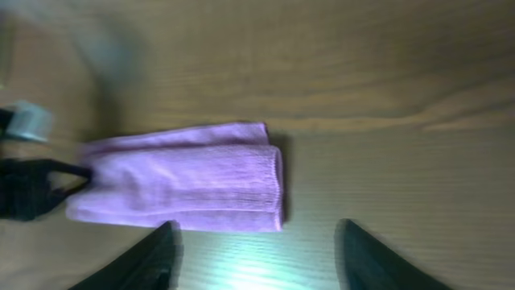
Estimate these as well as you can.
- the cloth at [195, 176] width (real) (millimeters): 114
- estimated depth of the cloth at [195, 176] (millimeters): 325
